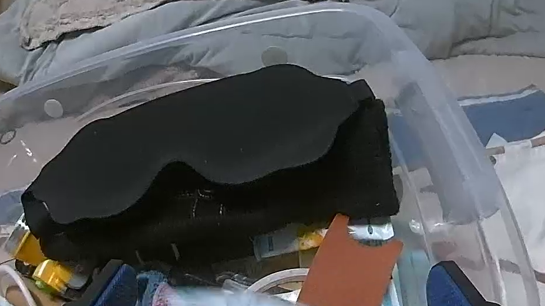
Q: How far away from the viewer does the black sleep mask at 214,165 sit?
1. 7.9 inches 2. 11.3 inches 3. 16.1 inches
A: 1
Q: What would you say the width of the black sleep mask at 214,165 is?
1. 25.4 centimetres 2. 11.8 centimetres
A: 2
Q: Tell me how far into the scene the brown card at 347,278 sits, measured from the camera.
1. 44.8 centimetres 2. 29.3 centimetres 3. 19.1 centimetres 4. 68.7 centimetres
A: 3
